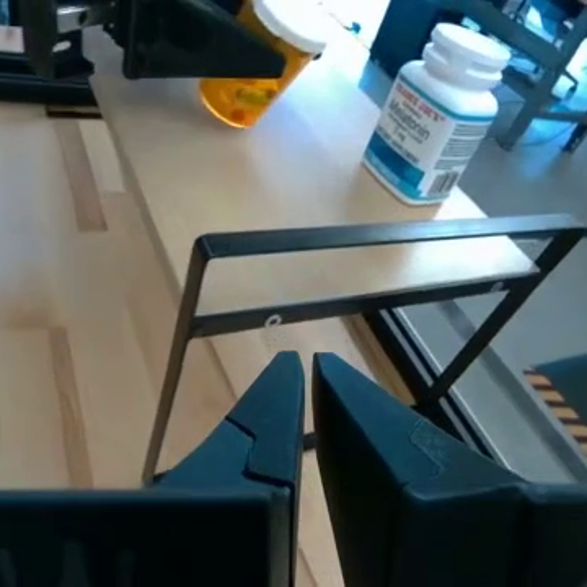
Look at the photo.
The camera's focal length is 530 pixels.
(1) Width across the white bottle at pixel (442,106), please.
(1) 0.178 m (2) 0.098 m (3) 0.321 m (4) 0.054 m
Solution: (4)
